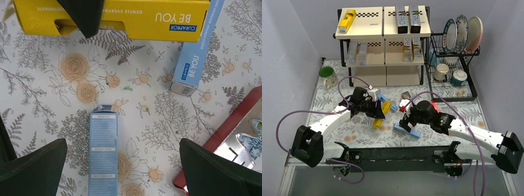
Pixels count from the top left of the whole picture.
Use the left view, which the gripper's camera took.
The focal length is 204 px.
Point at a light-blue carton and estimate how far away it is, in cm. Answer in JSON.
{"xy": [103, 182], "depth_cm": 22.7}
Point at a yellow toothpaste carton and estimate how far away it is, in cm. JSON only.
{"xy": [114, 16], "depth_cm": 17.4}
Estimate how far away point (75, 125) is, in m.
0.270
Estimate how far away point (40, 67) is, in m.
0.277
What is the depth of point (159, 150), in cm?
27.4
